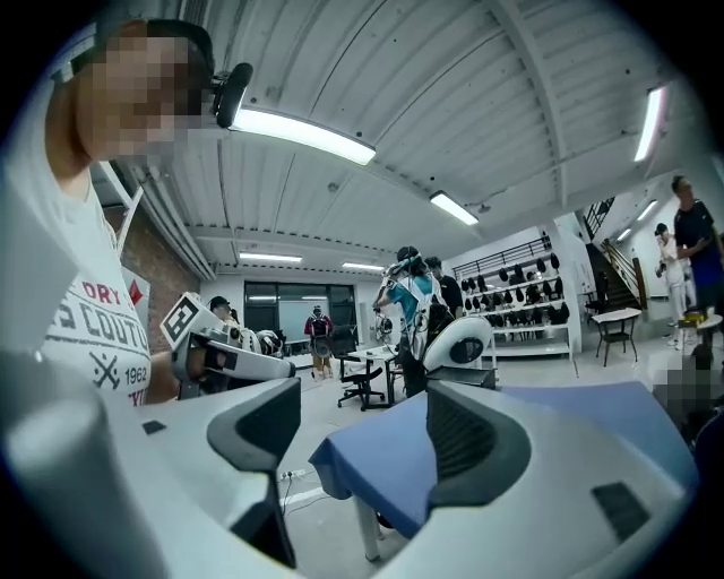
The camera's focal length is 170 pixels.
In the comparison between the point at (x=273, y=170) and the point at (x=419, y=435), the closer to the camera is the point at (x=419, y=435).
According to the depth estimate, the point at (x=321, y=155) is four feet from the camera.
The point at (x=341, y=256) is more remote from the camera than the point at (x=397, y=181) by seven feet.
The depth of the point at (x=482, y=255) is twelve feet.
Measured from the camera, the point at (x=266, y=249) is ten feet away.
